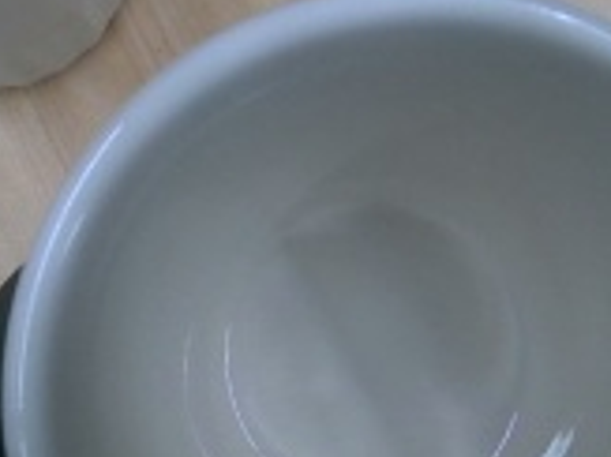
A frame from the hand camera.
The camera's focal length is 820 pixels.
Input: In this image, which is closer: the cup near (436, 249) or the point at (118, 1)?
Output: the cup near (436, 249)
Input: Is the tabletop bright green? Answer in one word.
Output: No
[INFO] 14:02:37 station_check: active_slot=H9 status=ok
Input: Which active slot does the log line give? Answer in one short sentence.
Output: The active slot is H9.
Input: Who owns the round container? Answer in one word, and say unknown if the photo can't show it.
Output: Unknown
Input: Say how far the cup near (436, 249) is from the point at (1, 196).
Output: 12.8 centimetres
Input: how far is the point at (9, 207) from the point at (118, 1) in real life
Output: 5.3 centimetres
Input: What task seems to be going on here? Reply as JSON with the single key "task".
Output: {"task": "reaching toward or inspecting a round, pale grey container"}
